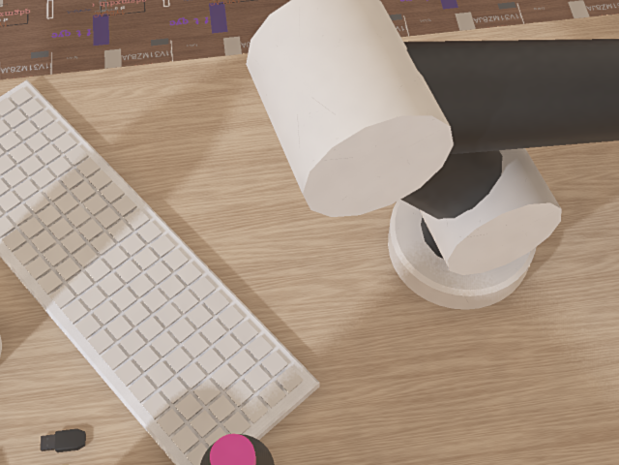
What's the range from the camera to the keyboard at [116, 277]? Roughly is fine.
Approx. 31 in
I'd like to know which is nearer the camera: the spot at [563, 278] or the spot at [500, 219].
The spot at [500, 219]
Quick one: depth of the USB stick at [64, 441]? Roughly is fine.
Approx. 29 in
